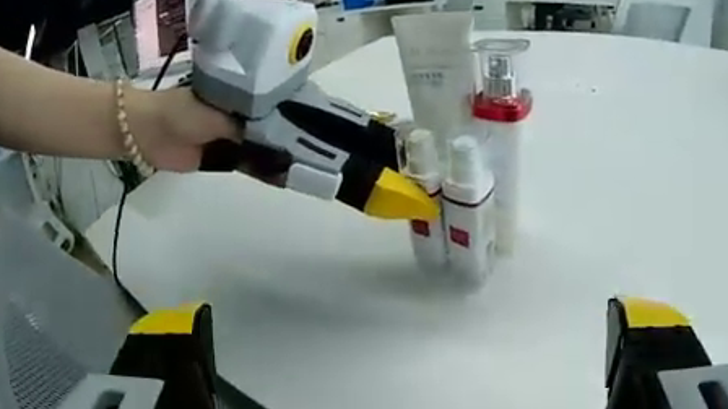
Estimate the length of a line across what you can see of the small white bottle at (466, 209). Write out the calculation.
Actual size ≈ 3.2 cm
Endpoints: (444, 209), (493, 209)
Apparent size = 493 - 444 = 49 px
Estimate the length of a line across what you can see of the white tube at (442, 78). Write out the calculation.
Actual size ≈ 5.1 cm
Endpoints: (405, 80), (473, 78)
Apparent size = sqrt((473 - 405)^2 + (80 - 78)^2) = 68 px
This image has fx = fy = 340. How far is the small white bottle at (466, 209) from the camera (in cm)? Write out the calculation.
Distance from the camera = focal length * actual size / apparent size = 340 * 3.2 / 49 = 22.2 cm
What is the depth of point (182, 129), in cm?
19.8
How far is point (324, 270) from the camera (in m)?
0.29
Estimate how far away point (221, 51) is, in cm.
17.1
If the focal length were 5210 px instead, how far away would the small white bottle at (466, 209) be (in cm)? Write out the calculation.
Distance from the camera = focal length * actual size / apparent size = 5210 * 3.2 / 49 = 340.2 cm
